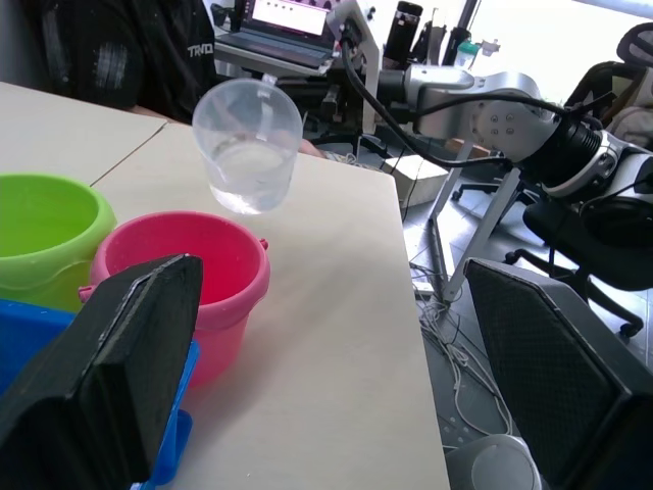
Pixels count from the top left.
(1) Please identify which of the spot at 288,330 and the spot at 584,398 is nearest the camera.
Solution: the spot at 584,398
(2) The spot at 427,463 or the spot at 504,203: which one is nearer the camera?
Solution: the spot at 427,463
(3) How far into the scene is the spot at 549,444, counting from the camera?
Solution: 0.067m
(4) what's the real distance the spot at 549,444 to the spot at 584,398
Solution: 0.013m
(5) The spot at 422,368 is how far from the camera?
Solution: 0.342m
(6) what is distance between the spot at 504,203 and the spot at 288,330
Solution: 1.034m
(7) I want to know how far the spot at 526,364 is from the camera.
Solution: 0.073m
